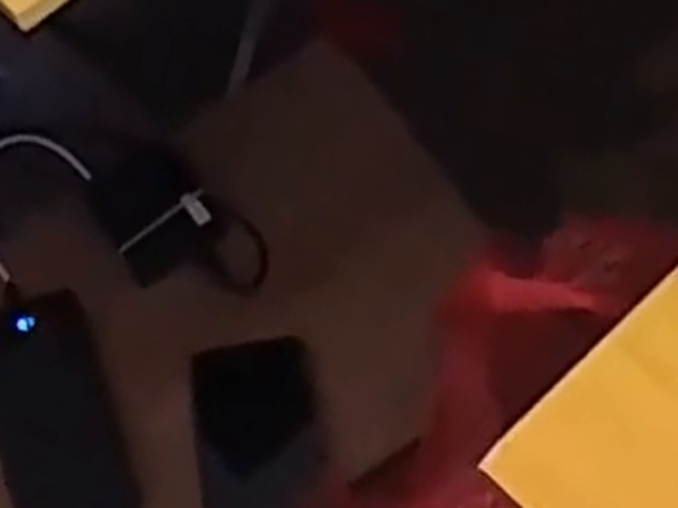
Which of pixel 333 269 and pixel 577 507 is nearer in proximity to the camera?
pixel 577 507

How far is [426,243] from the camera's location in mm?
852

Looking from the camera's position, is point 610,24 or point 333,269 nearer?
point 333,269

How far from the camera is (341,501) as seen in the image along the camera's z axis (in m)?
0.742

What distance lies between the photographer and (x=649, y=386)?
451 millimetres

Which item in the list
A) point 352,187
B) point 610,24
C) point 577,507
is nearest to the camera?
point 577,507

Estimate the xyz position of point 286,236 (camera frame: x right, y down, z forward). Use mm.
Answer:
(-35, -11, 827)

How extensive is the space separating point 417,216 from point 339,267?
6.9 cm

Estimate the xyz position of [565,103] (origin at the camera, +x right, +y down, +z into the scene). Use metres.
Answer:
(0.177, -0.118, 0.976)

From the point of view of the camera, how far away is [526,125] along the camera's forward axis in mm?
961

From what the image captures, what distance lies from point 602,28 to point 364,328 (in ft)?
1.183

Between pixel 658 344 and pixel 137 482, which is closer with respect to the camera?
pixel 658 344

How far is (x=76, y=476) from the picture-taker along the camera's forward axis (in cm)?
75.9

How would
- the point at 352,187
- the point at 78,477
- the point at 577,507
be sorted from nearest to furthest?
the point at 577,507 → the point at 78,477 → the point at 352,187

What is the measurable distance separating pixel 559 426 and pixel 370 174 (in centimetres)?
43.0

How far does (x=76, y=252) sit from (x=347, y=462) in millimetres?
227

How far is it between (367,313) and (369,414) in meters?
0.079

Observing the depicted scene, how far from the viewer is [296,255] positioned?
0.826m

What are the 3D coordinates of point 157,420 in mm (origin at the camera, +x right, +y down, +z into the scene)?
(-115, 105, 777)

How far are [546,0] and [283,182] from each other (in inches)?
12.77

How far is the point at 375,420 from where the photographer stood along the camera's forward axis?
77.6 centimetres

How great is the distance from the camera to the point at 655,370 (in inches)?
17.87

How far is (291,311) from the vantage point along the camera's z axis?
2.684ft
